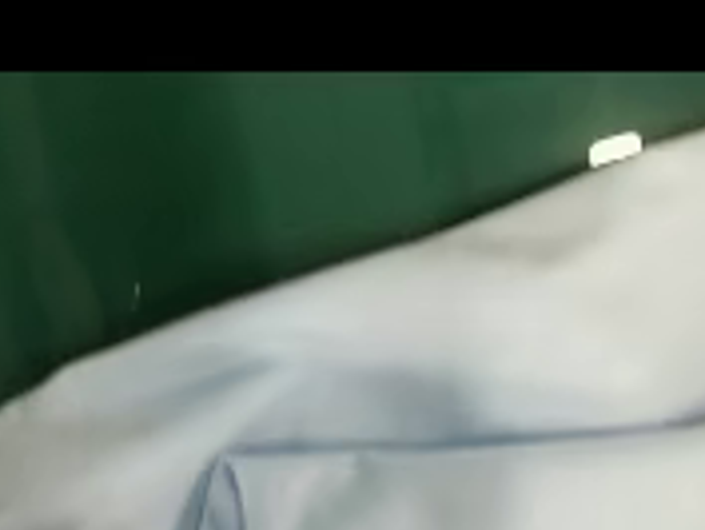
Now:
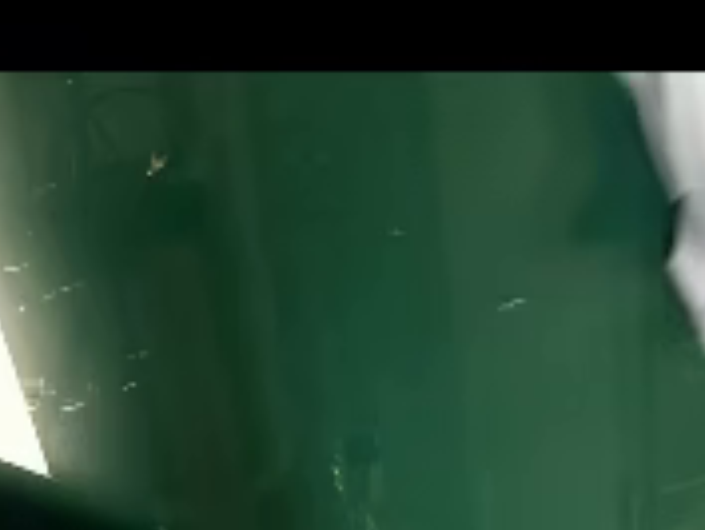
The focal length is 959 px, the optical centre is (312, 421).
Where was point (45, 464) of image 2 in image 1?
out of view
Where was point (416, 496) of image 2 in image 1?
out of view
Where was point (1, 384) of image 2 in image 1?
out of view
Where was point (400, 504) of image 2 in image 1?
out of view
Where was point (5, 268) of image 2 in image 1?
out of view
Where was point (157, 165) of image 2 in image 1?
out of view
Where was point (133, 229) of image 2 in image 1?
out of view
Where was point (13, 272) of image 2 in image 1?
out of view
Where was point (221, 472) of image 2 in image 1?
out of view
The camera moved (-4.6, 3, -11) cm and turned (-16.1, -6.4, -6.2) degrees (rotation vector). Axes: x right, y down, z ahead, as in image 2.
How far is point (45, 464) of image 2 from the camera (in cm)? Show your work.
Match in image 1: out of view, so can't triangulate
Depth by eye ≈ 33.6 cm
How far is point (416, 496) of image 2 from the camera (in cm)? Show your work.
Match in image 1: out of view, so can't triangulate
Depth by eye ≈ 37.4 cm
